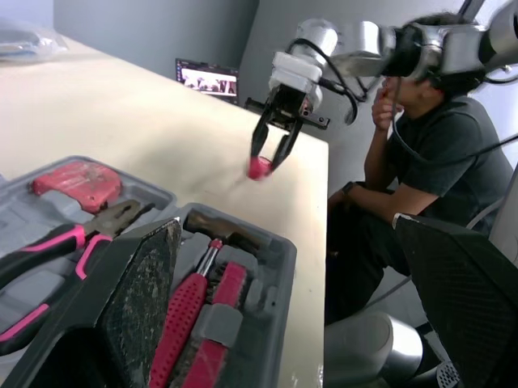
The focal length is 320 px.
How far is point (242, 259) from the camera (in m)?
0.27
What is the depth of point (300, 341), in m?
0.24
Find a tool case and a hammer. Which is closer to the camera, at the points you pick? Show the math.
Tool case: pixel (251, 327), depth ≈ 21.9 cm
Hammer: pixel (231, 234), depth ≈ 28.8 cm
Comparison: 21.9 < 28.8
Closer to the camera: tool case
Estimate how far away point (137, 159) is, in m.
0.38
